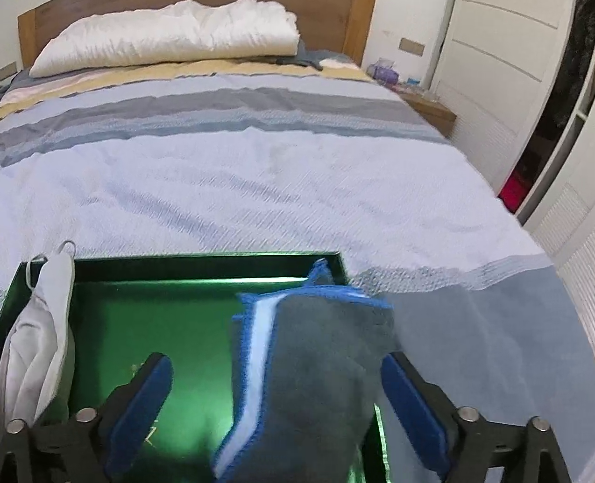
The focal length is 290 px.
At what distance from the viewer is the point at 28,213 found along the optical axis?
10.51 inches

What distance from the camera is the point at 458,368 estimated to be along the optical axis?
0.223 meters

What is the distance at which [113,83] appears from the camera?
26.62 inches

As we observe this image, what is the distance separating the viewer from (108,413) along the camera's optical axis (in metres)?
0.064

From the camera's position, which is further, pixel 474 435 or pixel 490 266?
pixel 490 266

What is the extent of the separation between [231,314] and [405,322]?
6.04 inches

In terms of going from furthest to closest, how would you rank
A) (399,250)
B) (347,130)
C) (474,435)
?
(347,130) → (399,250) → (474,435)

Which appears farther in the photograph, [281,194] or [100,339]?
[281,194]

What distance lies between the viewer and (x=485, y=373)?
0.221 meters

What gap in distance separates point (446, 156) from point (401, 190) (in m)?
0.227

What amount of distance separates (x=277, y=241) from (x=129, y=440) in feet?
0.816

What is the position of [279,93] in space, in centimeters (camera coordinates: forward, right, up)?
(65.3, -3.7, 36.1)

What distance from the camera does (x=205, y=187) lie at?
0.353m

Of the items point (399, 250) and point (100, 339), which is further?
point (399, 250)

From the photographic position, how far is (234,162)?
0.402 meters

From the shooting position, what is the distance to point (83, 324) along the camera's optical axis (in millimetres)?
191

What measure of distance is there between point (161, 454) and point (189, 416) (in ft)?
0.115

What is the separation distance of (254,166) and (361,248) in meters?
0.190

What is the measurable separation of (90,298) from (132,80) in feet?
2.594

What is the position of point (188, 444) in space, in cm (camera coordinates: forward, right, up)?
(15.0, -6.9, -13.1)

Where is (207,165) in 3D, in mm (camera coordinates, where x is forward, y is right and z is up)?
(389, -123, 108)

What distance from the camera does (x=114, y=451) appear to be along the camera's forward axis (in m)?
0.055

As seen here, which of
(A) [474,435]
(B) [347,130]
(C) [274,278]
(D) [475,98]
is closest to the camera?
(A) [474,435]
